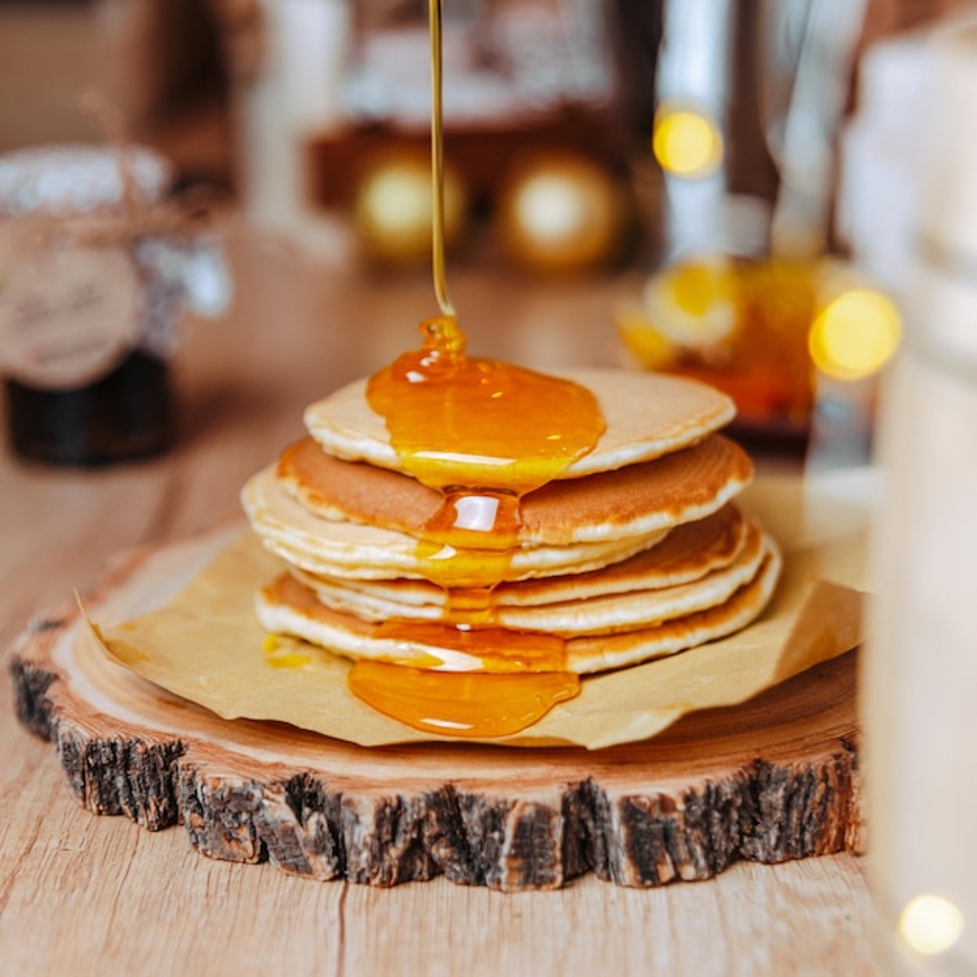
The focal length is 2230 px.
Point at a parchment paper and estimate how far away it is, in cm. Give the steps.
Location: (601, 715)
Endpoints: (114, 659), (857, 603)
Apparent size = sqrt((857 - 114)^2 + (659 - 603)^2) = 745 px
Actual size ≈ 16.7 cm
Depth = focal length * actual size / apparent size = 2230 * 16.7 / 745 = 50.0 cm
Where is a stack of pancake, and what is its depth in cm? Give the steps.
Location: (570, 539)
Endpoints: (266, 543), (757, 529)
Apparent size = sqrt((757 - 266)^2 + (543 - 529)^2) = 491 px
Actual size ≈ 10.8 cm
Depth = focal length * actual size / apparent size = 2230 * 10.8 / 491 = 49.1 cm
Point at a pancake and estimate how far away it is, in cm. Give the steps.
Location: (579, 650)
Endpoints: (266, 626), (762, 607)
Apparent size = sqrt((762 - 266)^2 + (626 - 607)^2) = 496 px
Actual size ≈ 11.0 cm
Depth = focal length * actual size / apparent size = 2230 * 11.0 / 496 = 49.5 cm
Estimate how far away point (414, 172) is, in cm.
105.9
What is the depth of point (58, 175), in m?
0.716
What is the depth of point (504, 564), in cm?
47.4
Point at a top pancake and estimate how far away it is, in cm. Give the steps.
Location: (617, 395)
Endpoints: (308, 429), (732, 411)
Apparent size = sqrt((732 - 308)^2 + (429 - 411)^2) = 424 px
Actual size ≈ 9.5 cm
Depth = focal length * actual size / apparent size = 2230 * 9.5 / 424 = 50.0 cm
